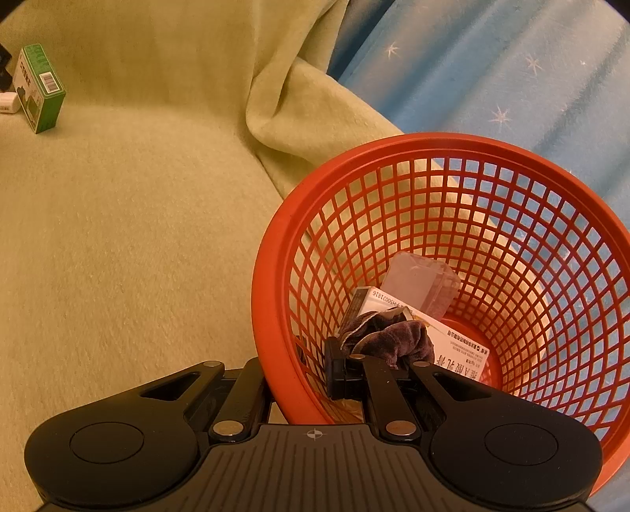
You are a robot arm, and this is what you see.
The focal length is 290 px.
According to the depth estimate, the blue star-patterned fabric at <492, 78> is 39.5 centimetres from the camera.
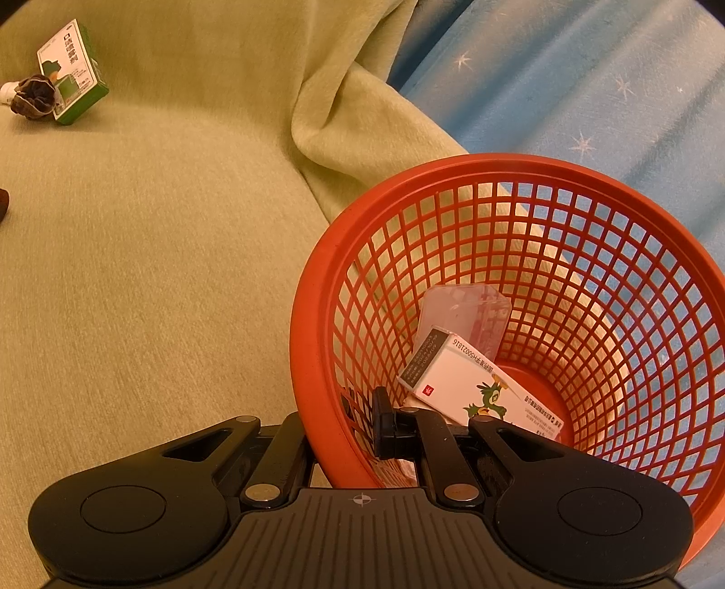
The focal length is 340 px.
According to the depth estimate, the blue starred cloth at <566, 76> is 30.5 centimetres from the camera.
